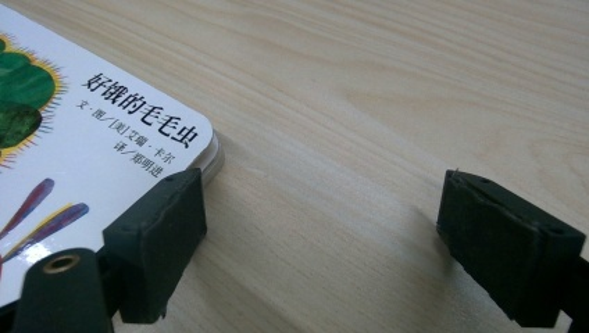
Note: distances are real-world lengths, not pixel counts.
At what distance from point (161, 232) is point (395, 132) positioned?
0.094 m

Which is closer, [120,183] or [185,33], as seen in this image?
[120,183]

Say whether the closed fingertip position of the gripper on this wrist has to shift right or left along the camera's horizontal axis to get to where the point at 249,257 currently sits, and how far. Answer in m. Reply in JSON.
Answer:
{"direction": "left", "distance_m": 0.023}

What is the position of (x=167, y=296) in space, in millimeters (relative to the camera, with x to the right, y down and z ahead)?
(-28, 29, 67)

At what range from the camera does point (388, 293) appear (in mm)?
92

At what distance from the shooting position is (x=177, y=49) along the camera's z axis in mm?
147

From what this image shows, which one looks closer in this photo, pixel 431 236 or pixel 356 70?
pixel 431 236

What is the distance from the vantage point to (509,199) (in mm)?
69

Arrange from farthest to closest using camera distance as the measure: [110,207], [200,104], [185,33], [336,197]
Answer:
[185,33] → [200,104] → [336,197] → [110,207]

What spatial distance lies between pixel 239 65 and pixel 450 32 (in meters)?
0.107

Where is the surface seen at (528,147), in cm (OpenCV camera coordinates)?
(9.2, -0.7, 11.8)

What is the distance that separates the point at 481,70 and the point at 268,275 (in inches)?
5.13

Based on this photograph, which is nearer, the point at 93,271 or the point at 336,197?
the point at 93,271

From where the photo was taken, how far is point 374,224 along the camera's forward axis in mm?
103

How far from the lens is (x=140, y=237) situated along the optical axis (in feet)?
0.186

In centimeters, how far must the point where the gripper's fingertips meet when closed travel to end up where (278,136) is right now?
2.5

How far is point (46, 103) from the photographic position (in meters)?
0.105

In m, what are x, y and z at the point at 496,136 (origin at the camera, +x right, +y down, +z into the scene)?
(0.081, -0.012, 0.120)

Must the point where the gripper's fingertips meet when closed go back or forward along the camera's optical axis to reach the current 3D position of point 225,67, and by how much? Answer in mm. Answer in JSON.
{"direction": "forward", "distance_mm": 28}

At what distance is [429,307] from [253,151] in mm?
79

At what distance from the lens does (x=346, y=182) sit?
111mm

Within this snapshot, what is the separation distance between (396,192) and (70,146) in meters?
0.111

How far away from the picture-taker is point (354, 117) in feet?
0.412

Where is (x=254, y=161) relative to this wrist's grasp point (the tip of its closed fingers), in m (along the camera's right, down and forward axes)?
(-0.024, -0.008, 0.003)

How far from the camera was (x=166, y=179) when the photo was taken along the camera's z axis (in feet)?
0.260

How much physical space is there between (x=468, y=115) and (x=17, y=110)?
0.558ft

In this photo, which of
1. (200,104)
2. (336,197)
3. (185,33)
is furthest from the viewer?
(185,33)
